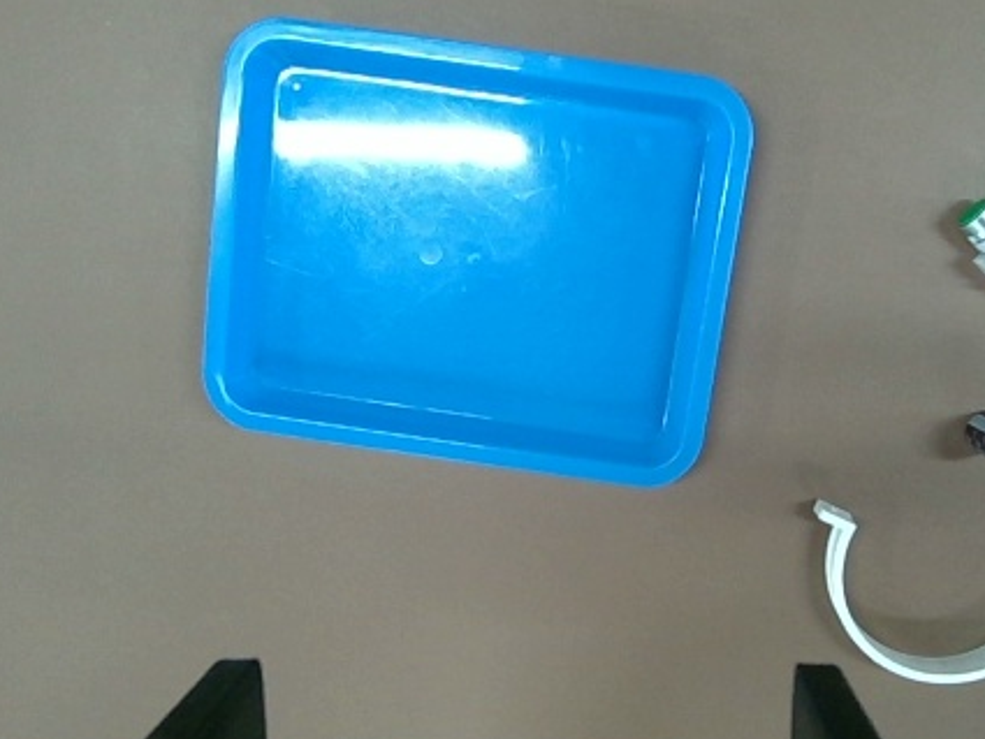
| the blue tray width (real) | 33.1 centimetres |
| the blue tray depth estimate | 59.8 centimetres |
